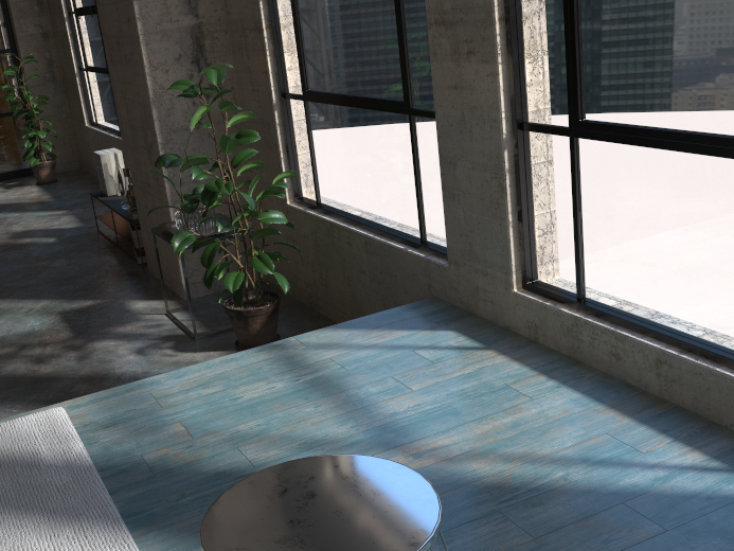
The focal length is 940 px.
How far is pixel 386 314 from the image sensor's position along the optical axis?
4.11 metres

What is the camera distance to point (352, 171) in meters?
4.89

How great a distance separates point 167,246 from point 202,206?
813 millimetres

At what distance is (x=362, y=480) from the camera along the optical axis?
184 centimetres

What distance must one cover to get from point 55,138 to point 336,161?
7.54m

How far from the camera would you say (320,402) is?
131 inches

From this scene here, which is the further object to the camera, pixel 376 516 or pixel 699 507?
pixel 699 507

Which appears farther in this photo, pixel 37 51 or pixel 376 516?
pixel 37 51

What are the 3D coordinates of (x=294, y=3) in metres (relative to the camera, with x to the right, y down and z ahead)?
(-0.39, -1.45, 5.01)

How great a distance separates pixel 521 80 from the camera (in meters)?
3.46

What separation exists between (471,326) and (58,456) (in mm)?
1696

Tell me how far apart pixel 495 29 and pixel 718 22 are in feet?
3.09

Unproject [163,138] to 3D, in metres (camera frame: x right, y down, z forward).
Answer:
(-1.27, -0.85, 5.77)

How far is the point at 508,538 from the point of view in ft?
8.00

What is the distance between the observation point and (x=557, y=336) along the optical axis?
3522 millimetres

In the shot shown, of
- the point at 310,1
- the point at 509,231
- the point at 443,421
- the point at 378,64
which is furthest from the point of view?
the point at 310,1

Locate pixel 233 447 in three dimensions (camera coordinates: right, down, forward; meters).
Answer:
(-0.44, 0.57, 3.06)

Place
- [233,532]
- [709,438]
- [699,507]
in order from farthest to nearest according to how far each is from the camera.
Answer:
[709,438], [699,507], [233,532]

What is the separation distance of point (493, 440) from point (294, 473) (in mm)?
1181

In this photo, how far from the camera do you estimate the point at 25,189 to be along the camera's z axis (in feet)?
35.3

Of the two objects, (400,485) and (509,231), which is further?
(509,231)

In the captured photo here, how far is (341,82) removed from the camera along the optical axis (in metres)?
4.76

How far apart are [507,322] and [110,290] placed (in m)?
3.56
